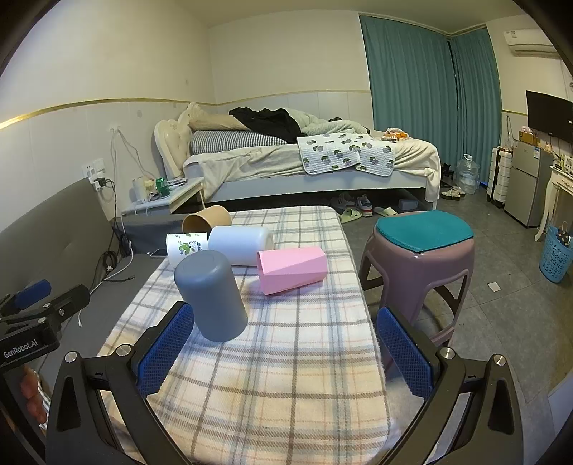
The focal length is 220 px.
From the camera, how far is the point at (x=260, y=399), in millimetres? I'd say 182 millimetres.
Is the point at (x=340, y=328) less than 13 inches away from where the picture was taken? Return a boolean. true
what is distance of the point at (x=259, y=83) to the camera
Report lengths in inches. Somewhere near 92.6 inches.
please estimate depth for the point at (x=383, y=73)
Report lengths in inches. It's about 85.4 inches away.
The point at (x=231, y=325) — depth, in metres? Somewhere near 0.248 metres.
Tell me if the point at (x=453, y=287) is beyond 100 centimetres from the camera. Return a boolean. false
